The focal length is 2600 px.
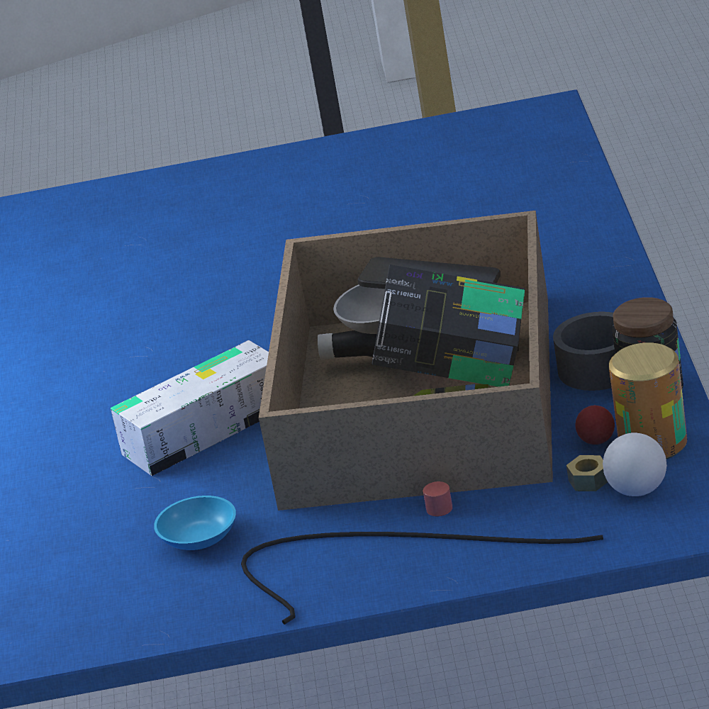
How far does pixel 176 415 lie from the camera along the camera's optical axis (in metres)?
2.921

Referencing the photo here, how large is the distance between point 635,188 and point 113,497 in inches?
97.97

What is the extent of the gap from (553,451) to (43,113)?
3.339m

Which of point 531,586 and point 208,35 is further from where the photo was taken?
point 208,35

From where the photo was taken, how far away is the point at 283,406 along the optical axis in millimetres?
2888

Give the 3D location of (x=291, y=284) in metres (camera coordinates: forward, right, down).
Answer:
(3.044, -0.074, -0.082)

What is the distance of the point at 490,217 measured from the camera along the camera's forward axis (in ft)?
10.100

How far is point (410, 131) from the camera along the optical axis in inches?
141.51

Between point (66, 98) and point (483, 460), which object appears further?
point (66, 98)

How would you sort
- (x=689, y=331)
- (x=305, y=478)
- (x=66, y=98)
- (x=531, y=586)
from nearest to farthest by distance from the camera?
1. (x=531, y=586)
2. (x=305, y=478)
3. (x=689, y=331)
4. (x=66, y=98)

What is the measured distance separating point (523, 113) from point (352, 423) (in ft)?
3.100

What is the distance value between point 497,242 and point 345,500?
43.6cm

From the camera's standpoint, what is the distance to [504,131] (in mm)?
3547

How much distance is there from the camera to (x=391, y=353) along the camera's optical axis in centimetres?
287.5

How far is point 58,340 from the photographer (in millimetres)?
3238

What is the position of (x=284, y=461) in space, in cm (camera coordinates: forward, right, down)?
(279.6, -7.5, 11.5)

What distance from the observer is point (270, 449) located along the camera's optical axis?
2.790 m
